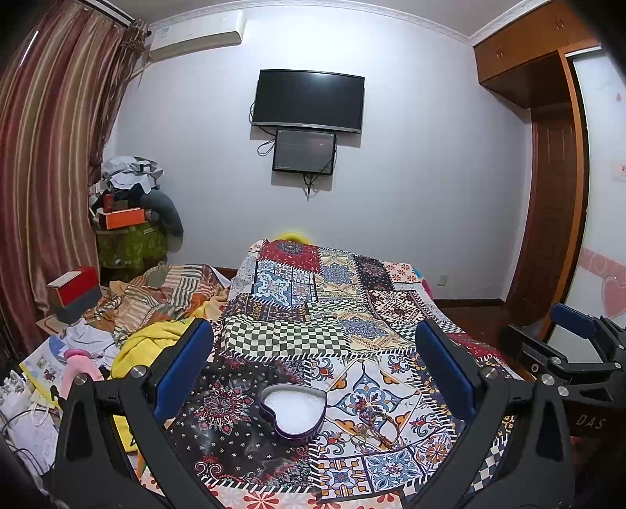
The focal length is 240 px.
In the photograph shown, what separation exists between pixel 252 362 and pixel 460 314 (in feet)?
6.56

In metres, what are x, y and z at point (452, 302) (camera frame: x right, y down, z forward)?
(1.248, 0.456, 1.890)

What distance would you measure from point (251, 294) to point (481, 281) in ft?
6.88

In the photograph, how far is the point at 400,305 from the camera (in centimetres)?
80.3

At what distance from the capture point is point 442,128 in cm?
148.0

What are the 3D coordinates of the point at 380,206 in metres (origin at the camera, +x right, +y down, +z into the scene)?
(0.472, -0.330, 1.651)

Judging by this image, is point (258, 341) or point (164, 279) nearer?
point (258, 341)

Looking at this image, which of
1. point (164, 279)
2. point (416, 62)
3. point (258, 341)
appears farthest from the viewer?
point (416, 62)

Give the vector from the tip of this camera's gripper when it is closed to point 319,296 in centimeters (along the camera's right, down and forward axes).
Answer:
(1.6, 11.3, 66.1)

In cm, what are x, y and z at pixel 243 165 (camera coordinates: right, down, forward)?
(-49.5, -60.6, 155.2)

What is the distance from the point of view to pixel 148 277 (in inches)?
39.61

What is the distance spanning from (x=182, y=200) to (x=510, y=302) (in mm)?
3029

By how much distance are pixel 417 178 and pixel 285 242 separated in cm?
116.0

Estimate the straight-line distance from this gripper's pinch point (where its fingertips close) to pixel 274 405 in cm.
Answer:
25.1

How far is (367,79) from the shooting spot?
138.2cm

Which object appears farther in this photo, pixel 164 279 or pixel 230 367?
pixel 164 279

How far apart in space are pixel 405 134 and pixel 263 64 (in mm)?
1168

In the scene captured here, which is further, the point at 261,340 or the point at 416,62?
the point at 416,62

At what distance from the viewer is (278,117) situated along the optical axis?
141.0cm

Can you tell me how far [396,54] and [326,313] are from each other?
6.300 ft

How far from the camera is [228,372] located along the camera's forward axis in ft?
1.15

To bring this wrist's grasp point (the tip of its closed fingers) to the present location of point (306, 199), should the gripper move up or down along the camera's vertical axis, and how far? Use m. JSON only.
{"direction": "up", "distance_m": 0.396}

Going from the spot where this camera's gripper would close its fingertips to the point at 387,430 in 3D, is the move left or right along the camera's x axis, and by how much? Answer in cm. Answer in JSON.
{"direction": "right", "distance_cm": 11.1}

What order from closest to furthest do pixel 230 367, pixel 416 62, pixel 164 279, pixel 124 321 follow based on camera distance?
1. pixel 230 367
2. pixel 124 321
3. pixel 164 279
4. pixel 416 62

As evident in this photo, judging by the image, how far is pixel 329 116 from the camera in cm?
141.2

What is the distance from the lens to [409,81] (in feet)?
4.52

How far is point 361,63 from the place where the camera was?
1.34 m
